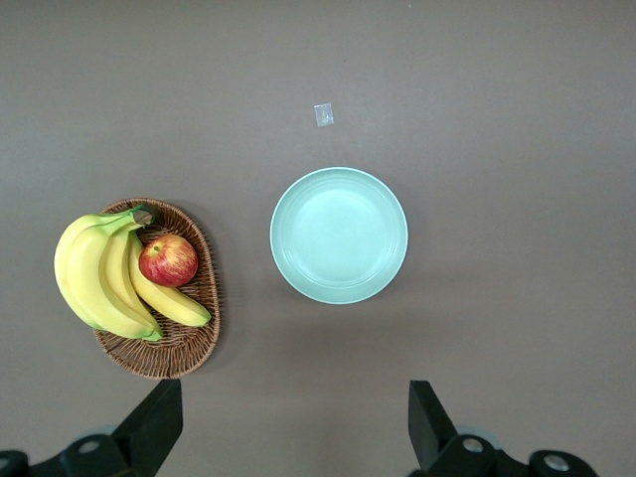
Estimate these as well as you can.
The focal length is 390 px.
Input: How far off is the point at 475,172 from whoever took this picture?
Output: about 21.6in
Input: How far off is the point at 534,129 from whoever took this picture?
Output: about 21.1in
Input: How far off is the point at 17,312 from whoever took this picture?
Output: about 24.8in
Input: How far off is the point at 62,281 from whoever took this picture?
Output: about 19.8in
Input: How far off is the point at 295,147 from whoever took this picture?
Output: about 22.1in
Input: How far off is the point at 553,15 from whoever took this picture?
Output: about 20.2in
